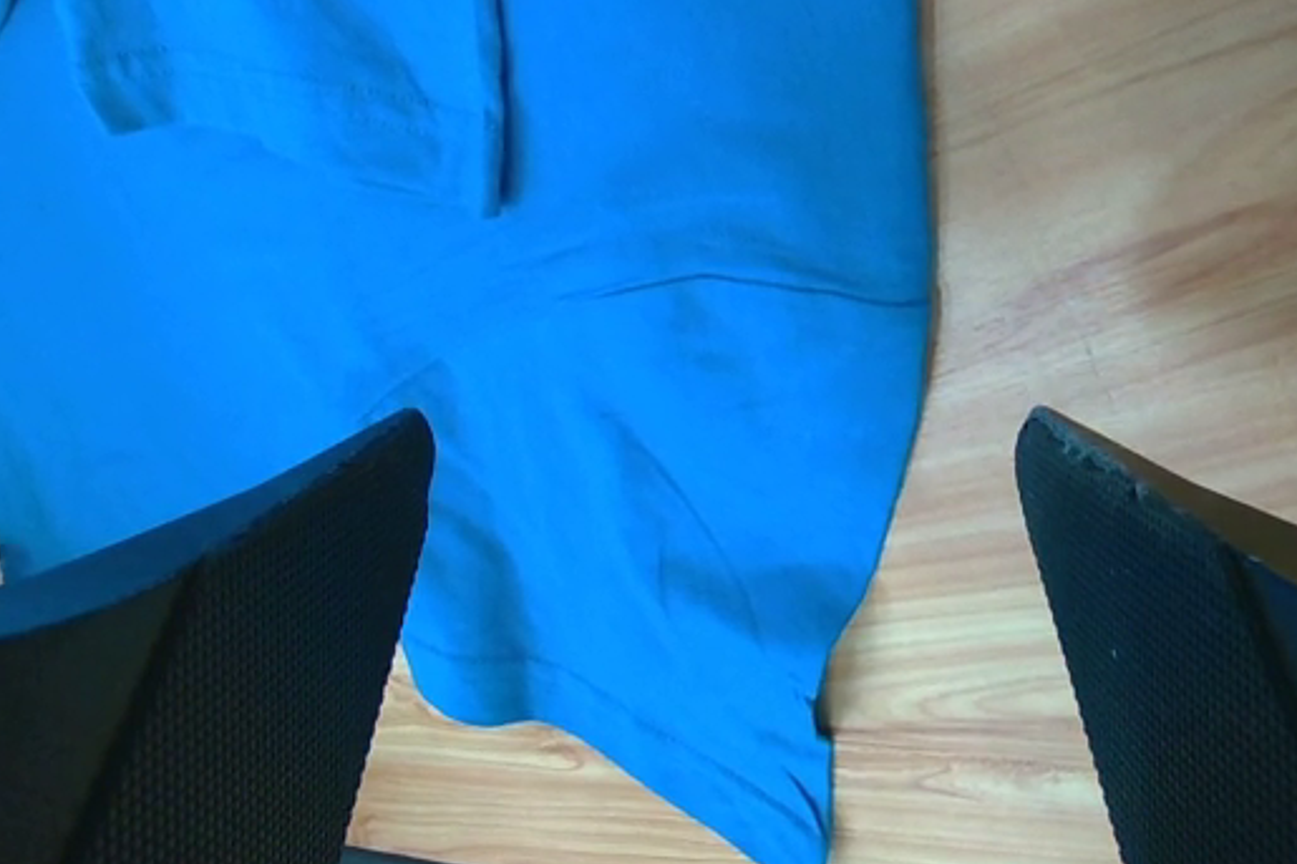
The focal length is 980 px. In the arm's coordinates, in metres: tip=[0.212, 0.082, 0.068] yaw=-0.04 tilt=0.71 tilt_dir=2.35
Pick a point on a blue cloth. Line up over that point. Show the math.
Blue cloth: at (648, 303)
Spot straight below the gripper: (875, 311)
Gap right in the picture ≈ -0.056 m
Gap up in the picture ≈ -0.011 m
Picture right, in the arm's axes = (cos(yaw), sin(yaw)) = (cos(-0.04), sin(-0.04)) = (0.999, -0.040)
Picture up, in the arm's axes = (-sin(yaw), cos(yaw)) = (0.040, 0.999)
Move = gap right × picture right + gap up × picture up = -0.056 × (0.999, -0.040) + (-0.011) × (0.040, 0.999) = (-0.056, -0.009) m
New position = tip + move = (0.212, 0.082) + (-0.056, -0.009) = (0.156, 0.073) m
Length of the move = √((-0.056)² + (-0.009)²) = 0.057 m
Lined up before the move (within 0.02 m)? 0.057 ≥ 0.02, so no
